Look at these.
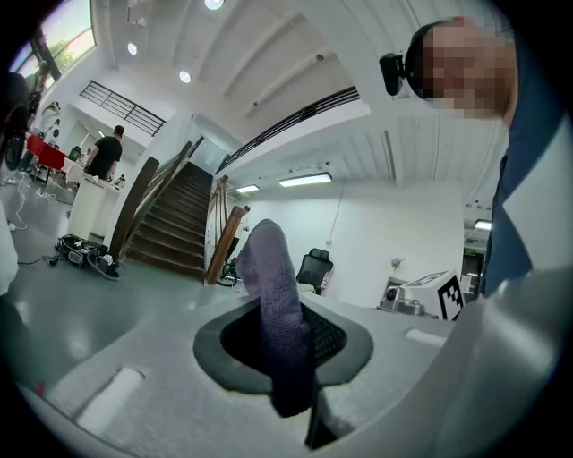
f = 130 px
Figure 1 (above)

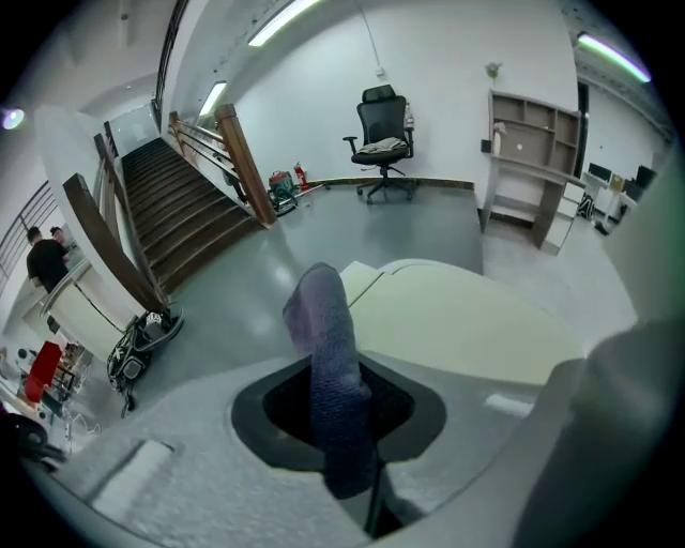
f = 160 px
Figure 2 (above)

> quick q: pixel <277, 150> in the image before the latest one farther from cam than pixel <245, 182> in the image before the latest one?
No
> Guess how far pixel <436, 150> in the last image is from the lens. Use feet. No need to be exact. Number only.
4
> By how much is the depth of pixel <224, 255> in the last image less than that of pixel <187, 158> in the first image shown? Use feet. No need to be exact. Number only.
10
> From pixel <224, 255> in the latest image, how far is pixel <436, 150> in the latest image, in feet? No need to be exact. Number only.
8
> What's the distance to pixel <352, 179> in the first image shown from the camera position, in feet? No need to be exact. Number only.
8
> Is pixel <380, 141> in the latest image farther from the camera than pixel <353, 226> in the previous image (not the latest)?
No
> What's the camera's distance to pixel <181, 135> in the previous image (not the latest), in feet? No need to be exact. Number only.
6
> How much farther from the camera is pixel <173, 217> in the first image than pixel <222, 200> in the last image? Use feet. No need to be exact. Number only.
2
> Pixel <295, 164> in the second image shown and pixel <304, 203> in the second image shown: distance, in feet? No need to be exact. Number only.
4
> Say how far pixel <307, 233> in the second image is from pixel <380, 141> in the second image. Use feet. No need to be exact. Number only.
4
